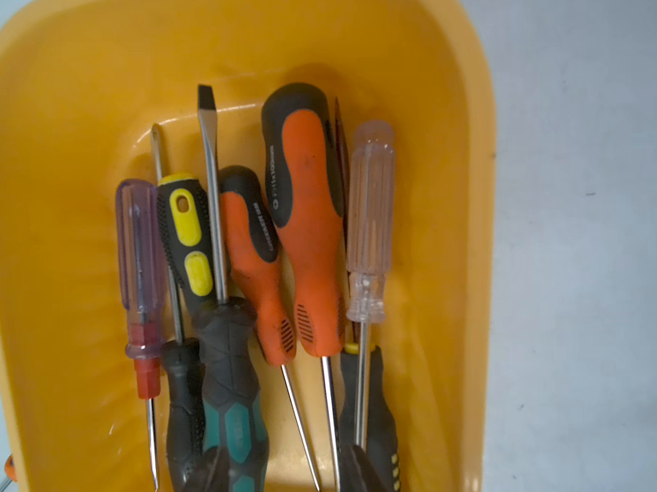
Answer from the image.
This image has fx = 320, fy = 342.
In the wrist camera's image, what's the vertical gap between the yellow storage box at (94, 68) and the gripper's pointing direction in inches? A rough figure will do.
4 up

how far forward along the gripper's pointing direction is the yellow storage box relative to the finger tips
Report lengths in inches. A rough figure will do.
3

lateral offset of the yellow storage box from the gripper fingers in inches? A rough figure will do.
3 to the left

